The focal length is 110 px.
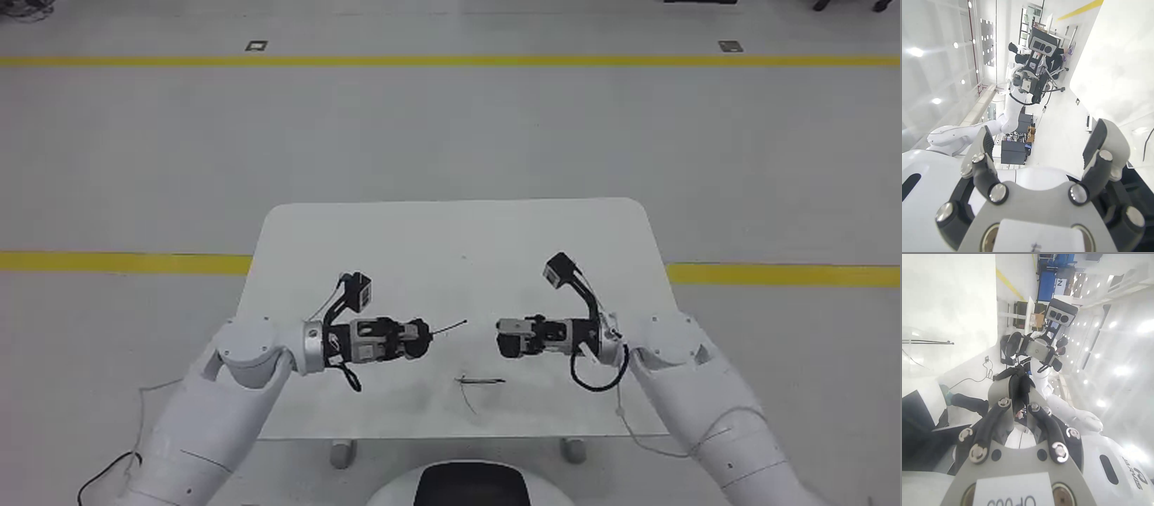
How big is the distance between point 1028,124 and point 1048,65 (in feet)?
9.655

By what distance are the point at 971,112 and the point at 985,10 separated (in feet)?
18.312

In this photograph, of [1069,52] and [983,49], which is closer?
[1069,52]

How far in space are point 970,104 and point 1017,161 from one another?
452.3cm

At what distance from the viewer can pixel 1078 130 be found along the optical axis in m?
1.557

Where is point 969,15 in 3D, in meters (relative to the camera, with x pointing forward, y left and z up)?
(5.529, 3.026, 5.849)

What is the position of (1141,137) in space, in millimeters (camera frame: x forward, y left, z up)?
(214, -257, -27)

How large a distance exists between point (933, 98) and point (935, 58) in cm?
162.9

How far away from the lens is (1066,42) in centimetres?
234.9

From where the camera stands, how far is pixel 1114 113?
288 mm

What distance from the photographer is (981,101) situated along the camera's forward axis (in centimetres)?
714.9

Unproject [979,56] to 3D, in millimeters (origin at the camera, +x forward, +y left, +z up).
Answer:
(6675, 2939, 4368)

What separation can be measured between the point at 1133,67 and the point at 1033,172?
444 mm

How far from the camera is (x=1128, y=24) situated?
0.262 metres

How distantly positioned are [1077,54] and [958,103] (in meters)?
6.360

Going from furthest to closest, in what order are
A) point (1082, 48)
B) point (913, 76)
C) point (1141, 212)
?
point (913, 76) → point (1082, 48) → point (1141, 212)

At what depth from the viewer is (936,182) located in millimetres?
340

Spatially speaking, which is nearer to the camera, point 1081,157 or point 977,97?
point 1081,157

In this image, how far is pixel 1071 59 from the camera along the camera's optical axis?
2.044 m

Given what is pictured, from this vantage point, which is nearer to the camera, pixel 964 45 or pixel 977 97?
pixel 964 45

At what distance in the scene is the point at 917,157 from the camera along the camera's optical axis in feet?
1.226

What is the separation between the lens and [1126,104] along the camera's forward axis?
0.253 metres

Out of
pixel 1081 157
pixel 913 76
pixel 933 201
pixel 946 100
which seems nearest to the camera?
pixel 933 201
